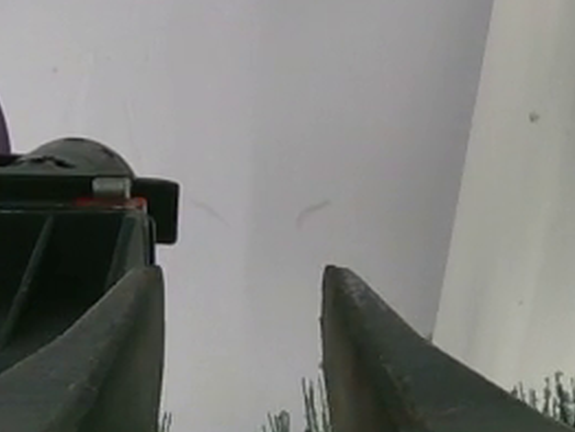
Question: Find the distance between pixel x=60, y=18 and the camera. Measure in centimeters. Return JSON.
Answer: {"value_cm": 71}

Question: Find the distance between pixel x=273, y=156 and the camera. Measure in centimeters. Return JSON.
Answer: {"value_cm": 76}

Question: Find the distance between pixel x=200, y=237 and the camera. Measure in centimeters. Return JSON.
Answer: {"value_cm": 79}

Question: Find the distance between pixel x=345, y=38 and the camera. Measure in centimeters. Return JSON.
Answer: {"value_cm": 72}

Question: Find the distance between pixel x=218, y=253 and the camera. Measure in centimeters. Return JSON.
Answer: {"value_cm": 79}

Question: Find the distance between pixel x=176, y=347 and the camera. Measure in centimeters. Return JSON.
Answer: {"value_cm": 83}

